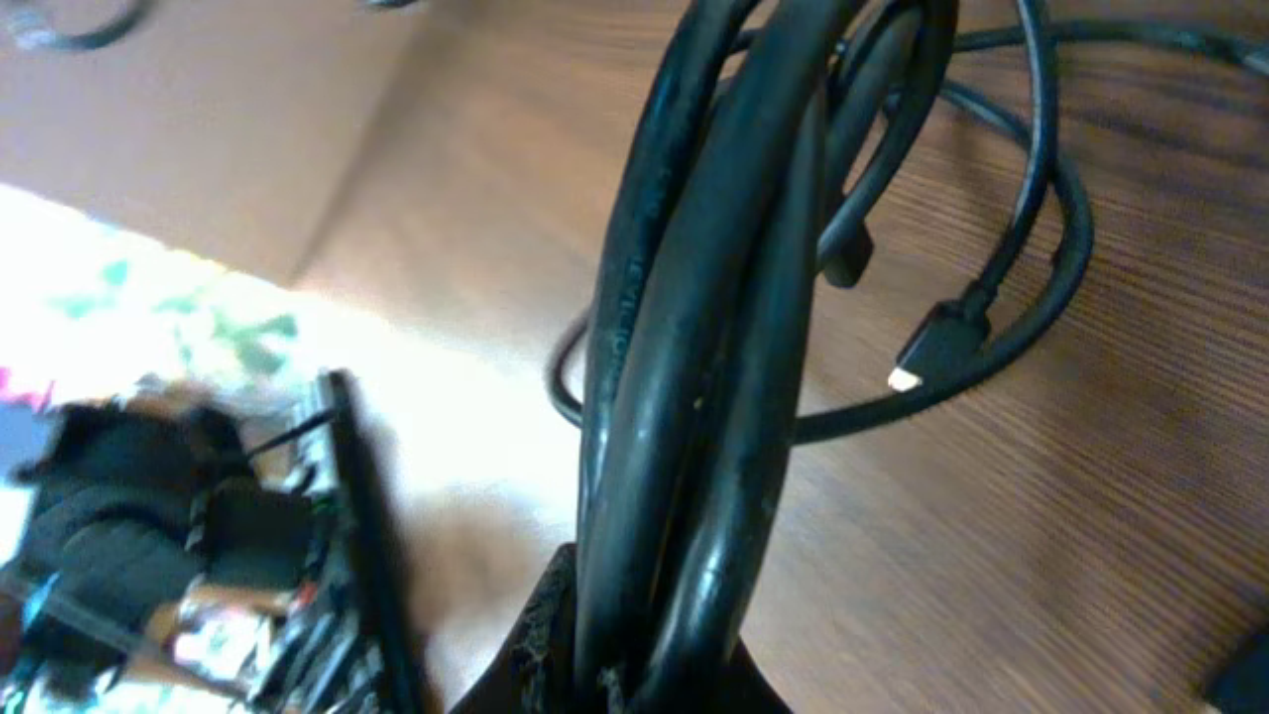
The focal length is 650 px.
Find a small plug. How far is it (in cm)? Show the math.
Position in the image: (954, 330)
Opposite edges: (905, 389), (970, 311)
Size in pixels = sqrt((970 - 905)^2 + (389 - 311)^2) = 102 px
Physical size: about 2.7 cm
Depth = focal length * physical size / size in pixels = 650 * 2.7 / 102 = 17.2 cm
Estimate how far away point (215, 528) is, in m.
0.35
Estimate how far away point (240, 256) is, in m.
0.82
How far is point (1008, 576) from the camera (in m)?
0.15
